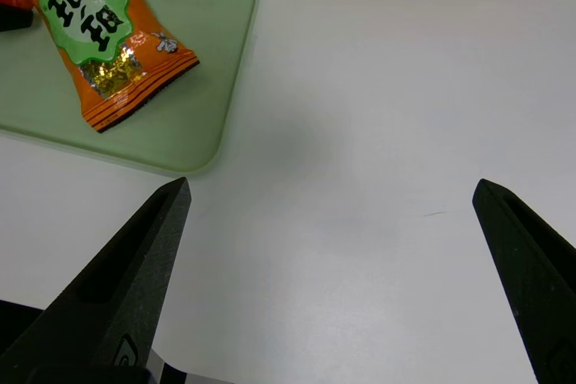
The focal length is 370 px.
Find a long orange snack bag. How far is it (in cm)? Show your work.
Location: (125, 56)
Endpoints: (67, 66), (161, 25)
Apparent size = √((161 - 67)² + (66 - 25)²) = 103 px
Physical size ≈ 8.2 cm
Distance = focal length × physical size / apparent size = 370 × 8.2 / 103 = 29.5 cm
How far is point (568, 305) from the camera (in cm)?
7.4
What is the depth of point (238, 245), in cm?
32.9
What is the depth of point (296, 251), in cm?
33.1
